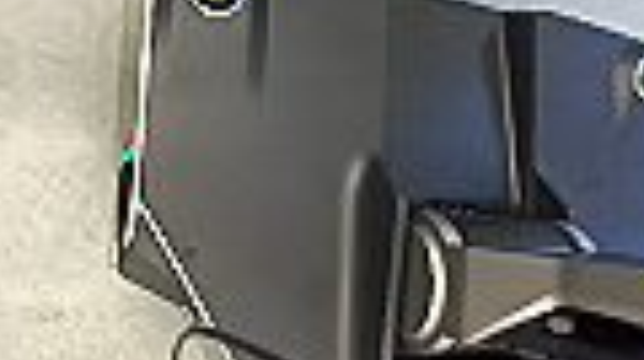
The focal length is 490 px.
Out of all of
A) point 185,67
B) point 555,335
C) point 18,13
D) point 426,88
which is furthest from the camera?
point 18,13

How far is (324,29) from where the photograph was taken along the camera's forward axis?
0.466m

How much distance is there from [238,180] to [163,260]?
3.70 inches

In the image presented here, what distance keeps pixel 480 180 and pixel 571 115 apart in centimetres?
13.8

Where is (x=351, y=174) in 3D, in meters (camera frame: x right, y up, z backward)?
(0.028, 0.005, -0.459)

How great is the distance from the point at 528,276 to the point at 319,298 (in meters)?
0.178

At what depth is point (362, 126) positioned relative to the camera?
47.0 centimetres

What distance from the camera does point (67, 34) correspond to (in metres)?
0.658

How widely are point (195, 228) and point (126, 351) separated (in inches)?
16.00

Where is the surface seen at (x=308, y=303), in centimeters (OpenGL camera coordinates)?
(-1.2, -11.1, -43.4)

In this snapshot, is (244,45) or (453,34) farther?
(453,34)

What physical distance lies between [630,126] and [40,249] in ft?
2.600

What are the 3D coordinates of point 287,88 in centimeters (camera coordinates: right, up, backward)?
(-3.2, 8.3, -44.8)

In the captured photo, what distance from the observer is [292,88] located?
1.476 ft

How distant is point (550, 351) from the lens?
344 mm

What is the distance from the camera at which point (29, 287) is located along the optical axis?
0.662 m

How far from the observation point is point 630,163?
2.002ft

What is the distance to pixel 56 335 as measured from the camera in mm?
675

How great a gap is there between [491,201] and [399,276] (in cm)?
19.0

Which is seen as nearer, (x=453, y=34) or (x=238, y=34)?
(x=238, y=34)

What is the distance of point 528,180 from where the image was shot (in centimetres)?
55.8

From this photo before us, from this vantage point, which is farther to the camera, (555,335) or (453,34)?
(453,34)

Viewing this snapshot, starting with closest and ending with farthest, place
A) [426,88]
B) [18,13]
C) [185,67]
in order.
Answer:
[185,67] < [426,88] < [18,13]
